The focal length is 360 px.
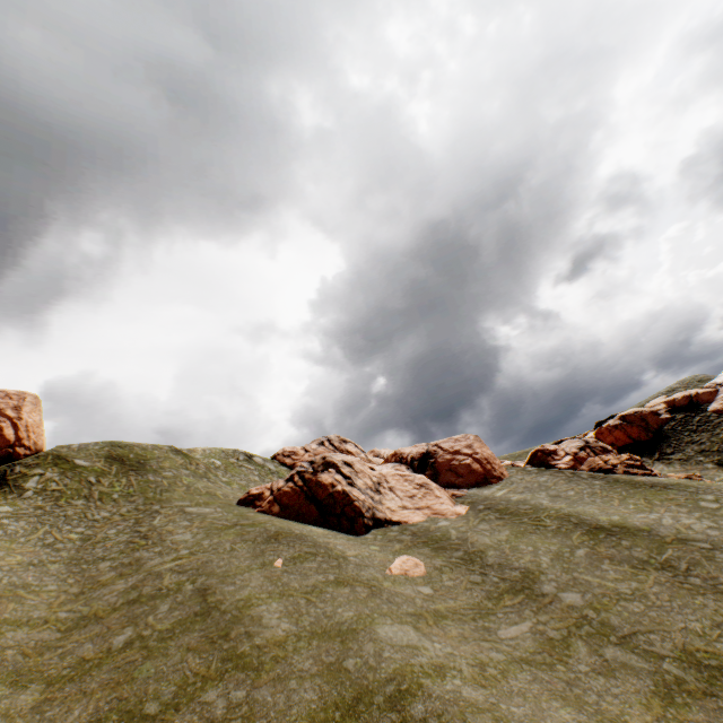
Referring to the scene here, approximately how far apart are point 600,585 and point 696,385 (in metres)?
47.0

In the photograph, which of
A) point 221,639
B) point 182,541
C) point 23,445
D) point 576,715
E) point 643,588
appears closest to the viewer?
point 576,715

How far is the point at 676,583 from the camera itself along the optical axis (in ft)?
53.4

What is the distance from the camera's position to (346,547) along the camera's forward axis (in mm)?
22438

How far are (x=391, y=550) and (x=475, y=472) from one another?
14825mm

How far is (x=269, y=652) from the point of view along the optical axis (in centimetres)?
1270

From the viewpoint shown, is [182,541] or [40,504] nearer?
[182,541]

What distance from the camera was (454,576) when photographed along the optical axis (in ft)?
63.0

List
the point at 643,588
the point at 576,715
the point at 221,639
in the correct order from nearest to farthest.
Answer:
the point at 576,715 → the point at 221,639 → the point at 643,588

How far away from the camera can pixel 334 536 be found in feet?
81.0

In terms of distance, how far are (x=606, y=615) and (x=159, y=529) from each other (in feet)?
85.9

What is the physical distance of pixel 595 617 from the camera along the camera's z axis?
15.0 meters

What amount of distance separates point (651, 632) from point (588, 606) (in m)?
2.23

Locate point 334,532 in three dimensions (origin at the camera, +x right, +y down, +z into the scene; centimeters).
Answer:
(-189, 1221, 2578)

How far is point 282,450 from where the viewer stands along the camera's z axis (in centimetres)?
5450

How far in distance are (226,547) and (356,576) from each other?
849cm

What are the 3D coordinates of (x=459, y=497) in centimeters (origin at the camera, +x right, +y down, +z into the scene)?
(849, 1183, 3142)

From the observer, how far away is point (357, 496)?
28.8 metres

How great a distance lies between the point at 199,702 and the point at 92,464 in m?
31.0

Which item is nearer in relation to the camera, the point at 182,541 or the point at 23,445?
the point at 182,541

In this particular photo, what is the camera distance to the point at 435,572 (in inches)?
781

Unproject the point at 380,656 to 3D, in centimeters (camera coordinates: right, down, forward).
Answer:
(64, 1009, 1234)
